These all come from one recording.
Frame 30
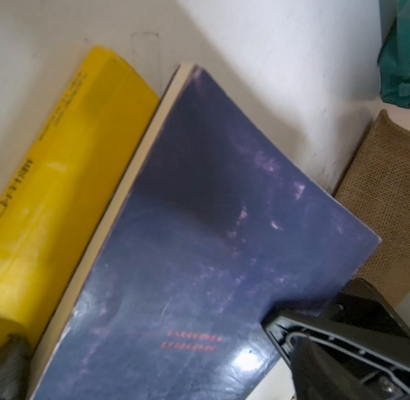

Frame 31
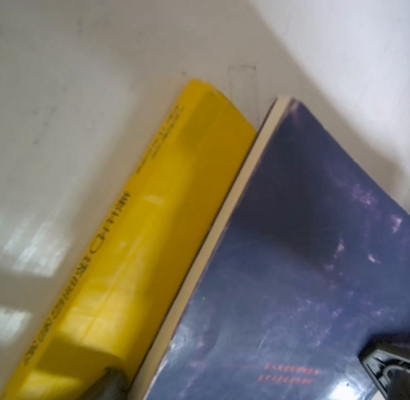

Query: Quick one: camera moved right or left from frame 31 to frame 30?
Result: Right.
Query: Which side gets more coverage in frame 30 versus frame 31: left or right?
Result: Right.
